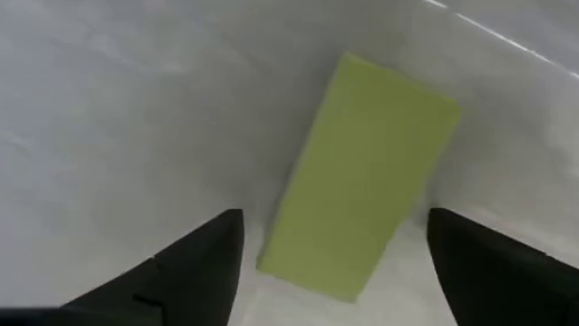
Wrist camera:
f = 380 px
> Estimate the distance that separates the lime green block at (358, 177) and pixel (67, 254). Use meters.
approx. 0.097m
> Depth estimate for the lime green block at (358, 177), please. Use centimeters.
approx. 10.2cm
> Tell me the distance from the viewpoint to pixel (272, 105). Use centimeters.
approx. 10.2cm
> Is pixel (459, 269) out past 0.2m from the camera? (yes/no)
no
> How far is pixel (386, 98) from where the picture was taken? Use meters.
approx. 0.095m
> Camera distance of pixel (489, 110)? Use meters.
approx. 0.096m
